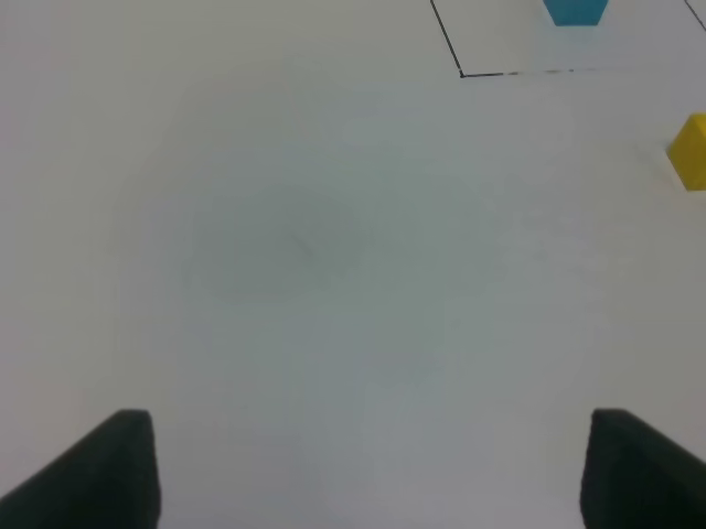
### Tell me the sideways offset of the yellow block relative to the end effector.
right 228 mm

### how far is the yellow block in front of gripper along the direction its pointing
361 mm

